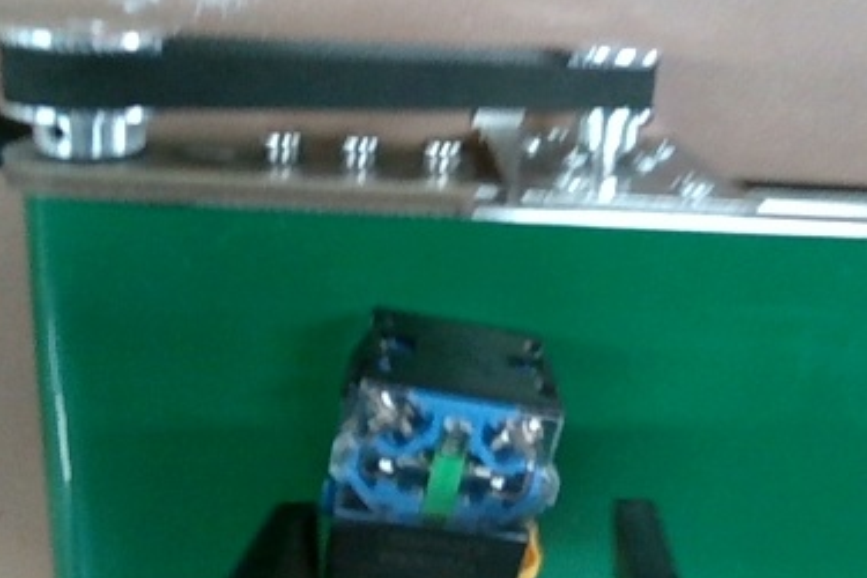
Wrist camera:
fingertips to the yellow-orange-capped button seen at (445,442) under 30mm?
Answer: no
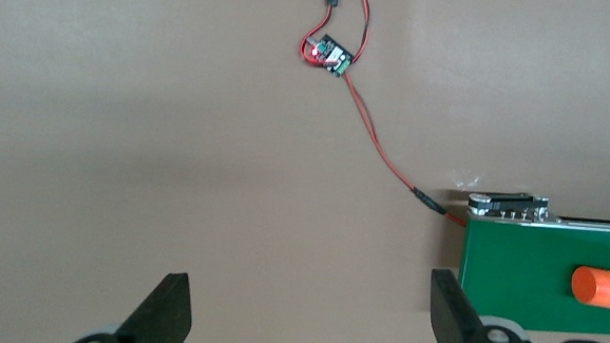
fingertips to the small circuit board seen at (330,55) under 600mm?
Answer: yes
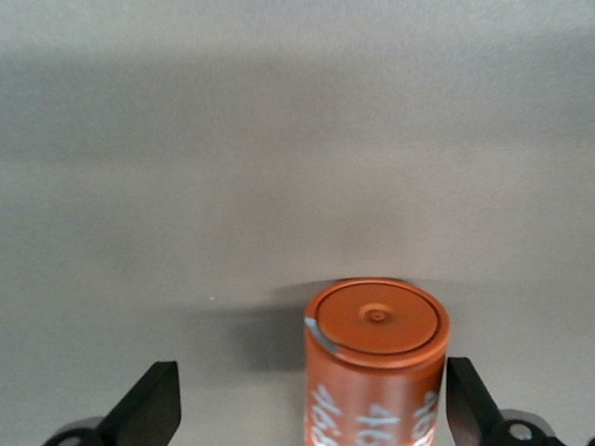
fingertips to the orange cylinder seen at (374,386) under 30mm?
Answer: no
